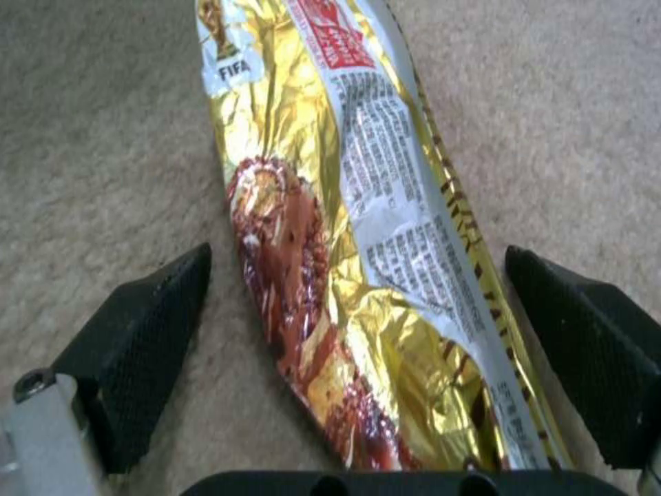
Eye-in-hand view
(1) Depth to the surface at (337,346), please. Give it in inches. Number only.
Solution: 3.8
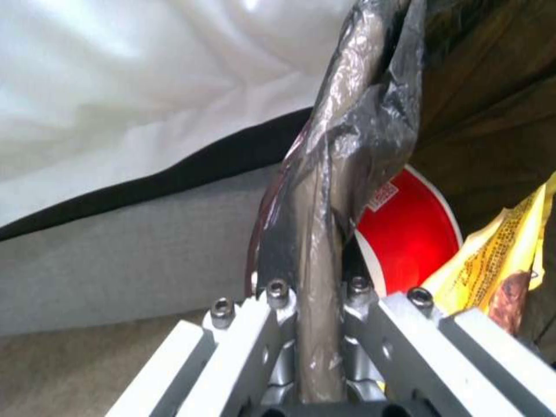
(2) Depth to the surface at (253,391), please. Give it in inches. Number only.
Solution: 3.2
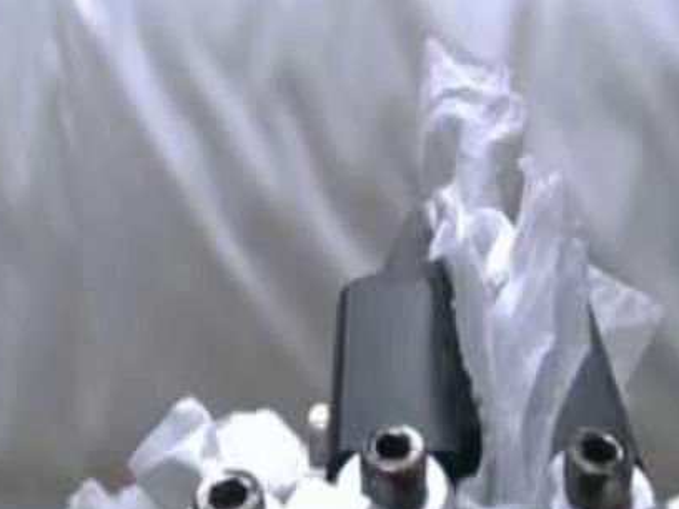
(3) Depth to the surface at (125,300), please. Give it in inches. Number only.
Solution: 18.4
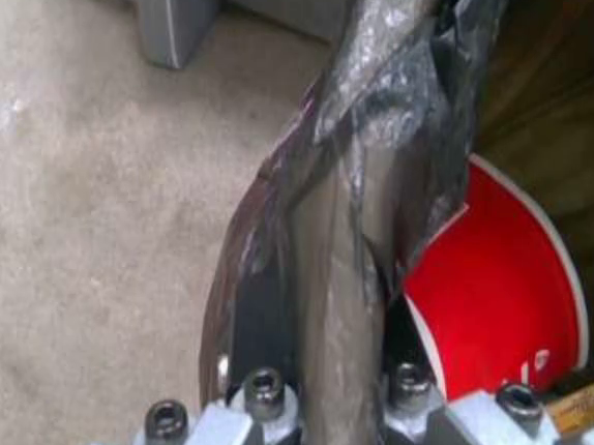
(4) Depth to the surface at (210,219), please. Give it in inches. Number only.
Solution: 21.5
